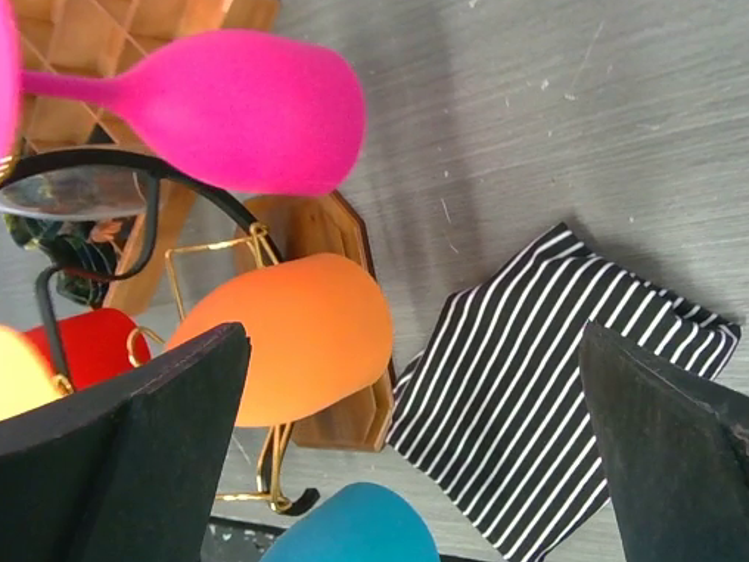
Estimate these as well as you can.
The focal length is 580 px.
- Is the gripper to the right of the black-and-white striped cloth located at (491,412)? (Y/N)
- N
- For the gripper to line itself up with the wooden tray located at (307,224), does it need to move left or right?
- left
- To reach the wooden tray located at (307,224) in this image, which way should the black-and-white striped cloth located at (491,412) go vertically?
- up
